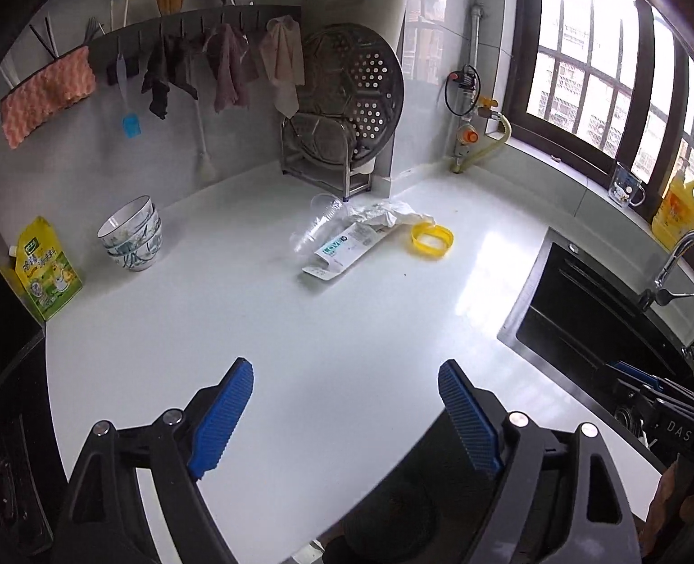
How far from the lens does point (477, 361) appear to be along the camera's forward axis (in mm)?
301

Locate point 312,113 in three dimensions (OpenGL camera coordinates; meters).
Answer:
(-0.069, 0.341, -0.479)

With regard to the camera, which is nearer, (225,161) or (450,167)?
(225,161)

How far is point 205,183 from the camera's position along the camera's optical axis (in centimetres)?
50.7

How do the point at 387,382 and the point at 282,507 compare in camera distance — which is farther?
the point at 387,382

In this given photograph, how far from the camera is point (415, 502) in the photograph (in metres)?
0.192

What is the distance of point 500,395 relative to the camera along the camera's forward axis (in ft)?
0.877

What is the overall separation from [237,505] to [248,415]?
9.9cm

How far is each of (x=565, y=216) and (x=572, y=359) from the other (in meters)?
0.372

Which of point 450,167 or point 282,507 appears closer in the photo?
point 282,507

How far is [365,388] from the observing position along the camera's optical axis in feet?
0.912

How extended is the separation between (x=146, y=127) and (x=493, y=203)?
77.2cm

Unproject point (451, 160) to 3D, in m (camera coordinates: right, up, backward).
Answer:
(0.292, 0.343, -0.684)

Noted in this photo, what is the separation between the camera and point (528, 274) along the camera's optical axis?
0.419 meters

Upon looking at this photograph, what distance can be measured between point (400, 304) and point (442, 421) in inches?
6.41

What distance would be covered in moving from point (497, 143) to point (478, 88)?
153 mm

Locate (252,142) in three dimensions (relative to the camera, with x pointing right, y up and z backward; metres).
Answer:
(-0.211, 0.314, -0.536)

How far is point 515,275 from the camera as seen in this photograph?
414 millimetres

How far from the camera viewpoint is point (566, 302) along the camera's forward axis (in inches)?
20.90

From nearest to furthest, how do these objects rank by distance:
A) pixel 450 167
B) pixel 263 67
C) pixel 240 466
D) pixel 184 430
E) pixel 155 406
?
pixel 184 430
pixel 240 466
pixel 155 406
pixel 263 67
pixel 450 167

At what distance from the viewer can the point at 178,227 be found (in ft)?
1.557

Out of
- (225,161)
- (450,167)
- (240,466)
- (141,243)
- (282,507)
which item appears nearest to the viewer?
(282,507)

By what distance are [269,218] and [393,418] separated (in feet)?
1.317
